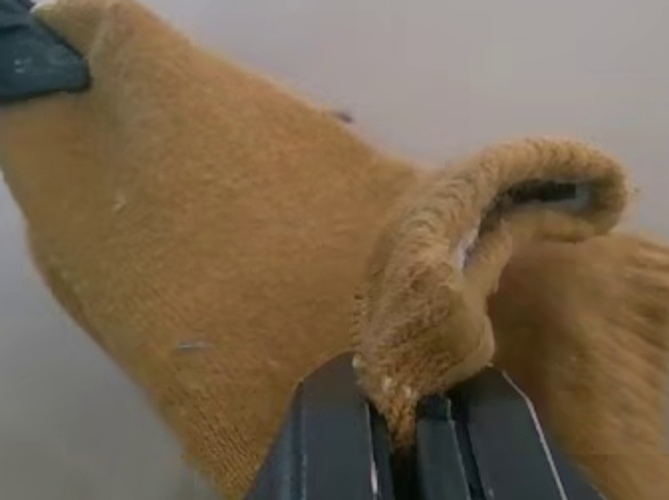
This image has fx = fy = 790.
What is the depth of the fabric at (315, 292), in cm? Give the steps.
Physical span ≈ 12.7 cm
Opposite edges: (9, 184), (666, 416)
Span in the image = sqrt((666 - 9)^2 + (416 - 184)^2) = 697 px
Depth = focal length * physical span / span in the image = 790 * 12.7 / 697 = 14.4 cm
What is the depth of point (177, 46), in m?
0.158
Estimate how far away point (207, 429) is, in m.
0.114
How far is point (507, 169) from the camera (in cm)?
9.3
